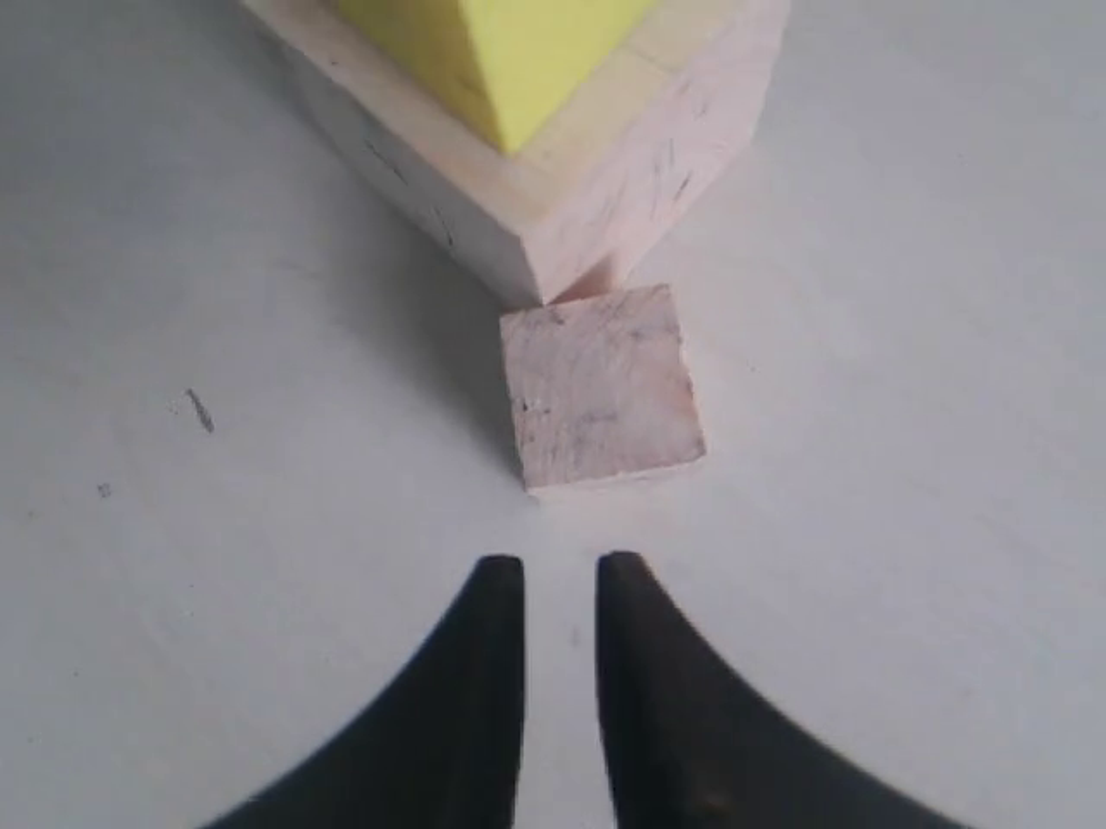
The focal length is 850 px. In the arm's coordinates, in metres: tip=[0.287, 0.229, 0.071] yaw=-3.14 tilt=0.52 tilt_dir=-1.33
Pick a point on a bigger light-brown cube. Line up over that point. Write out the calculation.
Bigger light-brown cube: at (600, 389)
Where the gripper would land: (596, 573)
Gap right in the picture ≈ 0.003 m
Gap up in the picture ≈ 0.040 m
Picture right, in the arm's axes = (cos(yaw), sin(yaw)) = (cos(-3.14), sin(-3.14)) = (-1.000, -0.002)
Picture up, in the arm's axes = (-sin(yaw), cos(yaw)) = (0.002, -1.000)
Move = gap right × picture right + gap up × picture up = 0.003 × (-1.000, -0.002) + 0.040 × (0.002, -1.000) = (-0.003, -0.040) m
Goal = tip + move = (0.287, 0.229) + (-0.003, -0.040) = (0.284, 0.189) m
Length of the move = √((-0.003)² + (-0.040)²) = 0.040 m
Already lined up (within 0.02 m)? 0.040 ≥ 0.02, so no
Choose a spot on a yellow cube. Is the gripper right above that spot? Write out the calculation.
Yellow cube: at (502, 61)
Where the gripper would land: (596, 573)
Gap right in the picture ≈ -0.009 m
Gap up in the picture ≈ 0.079 m
Picture right, in the arm's axes = (cos(yaw), sin(yaw)) = (cos(-3.14), sin(-3.14)) = (-1.000, -0.002)
Picture up, in the arm's axes = (-sin(yaw), cos(yaw)) = (0.002, -1.000)
Move = gap right × picture right + gap up × picture up = -0.009 × (-1.000, -0.002) + 0.079 × (0.002, -1.000) = (0.009, -0.079) m
Goal = tip + move = (0.287, 0.229) + (0.009, -0.079) = (0.296, 0.150) m
Length of the move = √(0.009² + (-0.079)²) = 0.080 m
Lined up (within 0.02 m)? 0.080 ≥ 0.02, so no
